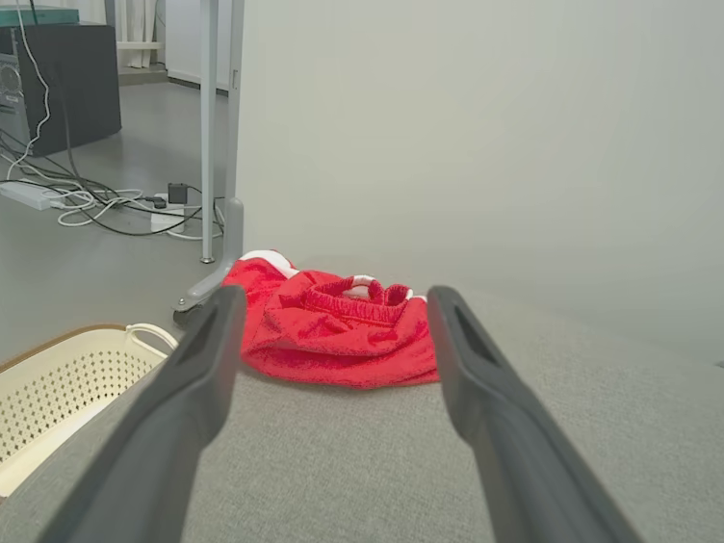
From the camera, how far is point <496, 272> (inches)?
33.6 in

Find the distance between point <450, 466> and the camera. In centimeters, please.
32.4 cm

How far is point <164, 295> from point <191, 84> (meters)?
2.928 m

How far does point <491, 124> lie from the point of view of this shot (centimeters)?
76.3 cm

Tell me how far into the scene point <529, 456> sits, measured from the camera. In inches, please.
2.6 in

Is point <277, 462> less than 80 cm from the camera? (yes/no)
Yes

